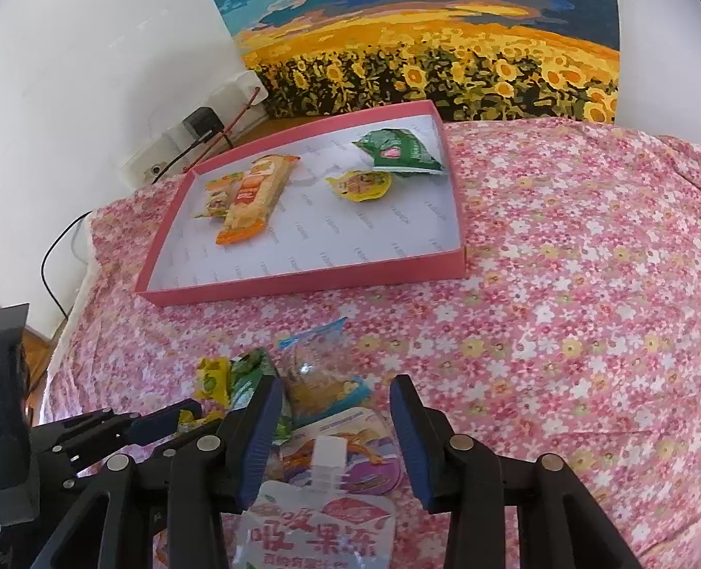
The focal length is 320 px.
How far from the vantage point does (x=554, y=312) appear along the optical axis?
0.158 meters

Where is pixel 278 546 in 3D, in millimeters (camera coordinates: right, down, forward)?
(-30, 110, 96)

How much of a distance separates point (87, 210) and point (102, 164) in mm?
78

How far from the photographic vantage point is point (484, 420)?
0.140 m

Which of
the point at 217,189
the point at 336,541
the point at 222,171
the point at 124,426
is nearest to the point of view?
the point at 336,541

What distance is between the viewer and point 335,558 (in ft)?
0.302

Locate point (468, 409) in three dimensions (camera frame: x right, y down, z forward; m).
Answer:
(0.062, 0.064, 0.147)

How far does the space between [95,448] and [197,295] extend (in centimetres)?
14.5

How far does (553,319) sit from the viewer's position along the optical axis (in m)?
0.156

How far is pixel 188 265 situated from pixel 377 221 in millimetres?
188

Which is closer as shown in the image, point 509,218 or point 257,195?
point 509,218

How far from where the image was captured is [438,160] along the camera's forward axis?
9.51 inches

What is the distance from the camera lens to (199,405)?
0.601 ft

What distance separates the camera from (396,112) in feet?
0.851

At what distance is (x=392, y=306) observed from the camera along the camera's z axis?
0.634 feet

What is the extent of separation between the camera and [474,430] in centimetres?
13.9

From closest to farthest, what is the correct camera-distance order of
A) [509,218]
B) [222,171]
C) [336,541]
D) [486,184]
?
[336,541] → [509,218] → [486,184] → [222,171]

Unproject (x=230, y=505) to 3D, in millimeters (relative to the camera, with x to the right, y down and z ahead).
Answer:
(-28, 52, 57)

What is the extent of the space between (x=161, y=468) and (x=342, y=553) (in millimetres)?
83

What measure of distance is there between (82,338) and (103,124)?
1.006 feet

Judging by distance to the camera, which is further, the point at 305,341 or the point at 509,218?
the point at 509,218

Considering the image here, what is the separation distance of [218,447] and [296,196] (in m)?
0.240

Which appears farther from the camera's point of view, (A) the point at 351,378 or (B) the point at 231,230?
(B) the point at 231,230
